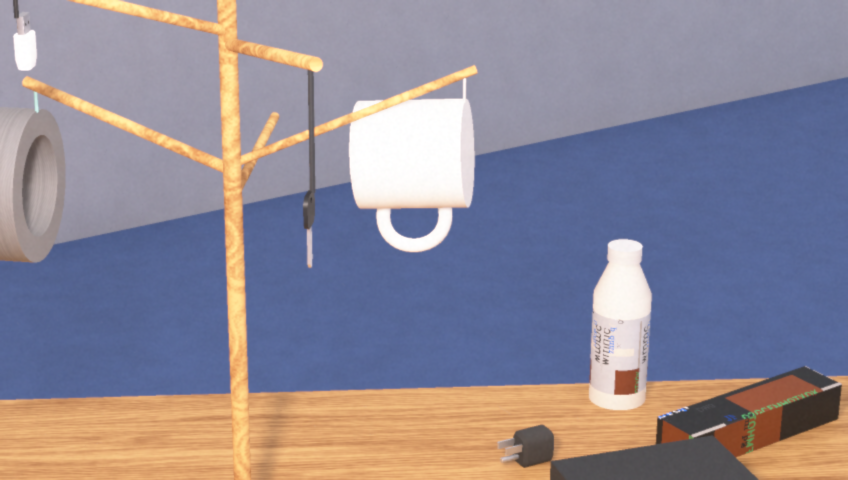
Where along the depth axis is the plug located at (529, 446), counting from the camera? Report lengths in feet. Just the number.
4.8
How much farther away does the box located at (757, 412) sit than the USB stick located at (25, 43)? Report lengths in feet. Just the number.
1.4
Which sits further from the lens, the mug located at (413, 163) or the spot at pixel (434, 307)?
spot at pixel (434, 307)
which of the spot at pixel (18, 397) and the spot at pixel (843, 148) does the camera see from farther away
spot at pixel (843, 148)
